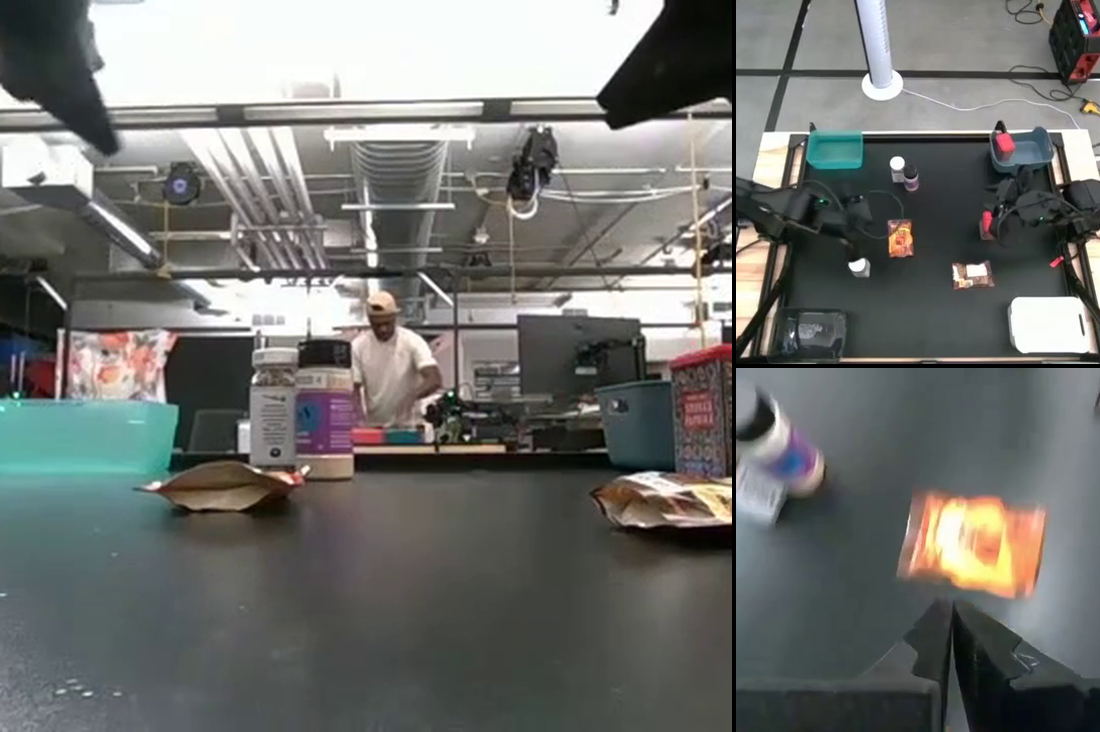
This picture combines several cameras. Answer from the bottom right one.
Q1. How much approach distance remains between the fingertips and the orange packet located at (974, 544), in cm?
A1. 17 cm

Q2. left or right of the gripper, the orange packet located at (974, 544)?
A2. Right

